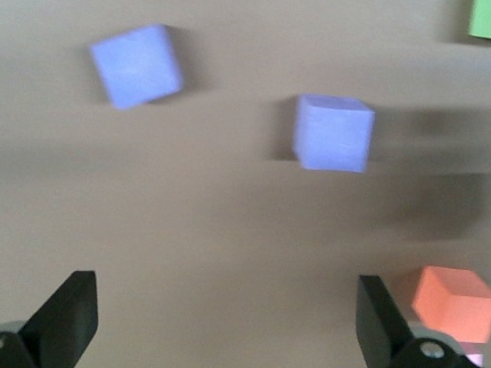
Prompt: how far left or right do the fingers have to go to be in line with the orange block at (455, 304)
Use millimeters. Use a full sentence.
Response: The off-center distance of the orange block at (455, 304) from the gripper centerline is 228 millimeters right.

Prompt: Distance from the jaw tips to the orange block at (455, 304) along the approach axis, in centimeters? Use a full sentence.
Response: Depth-wise, along the approach, the orange block at (455, 304) lies in front of the fingers by 30.3 centimeters.

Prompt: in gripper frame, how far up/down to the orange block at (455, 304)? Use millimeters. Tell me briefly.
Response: You'd move 156 millimeters down.

